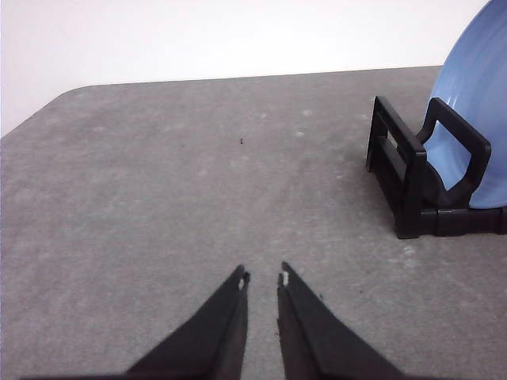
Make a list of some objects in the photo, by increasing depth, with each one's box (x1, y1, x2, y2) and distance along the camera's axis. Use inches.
1. black dish rack: [366, 97, 507, 238]; 11.2 in
2. blue plate: [425, 0, 507, 208]; 14.1 in

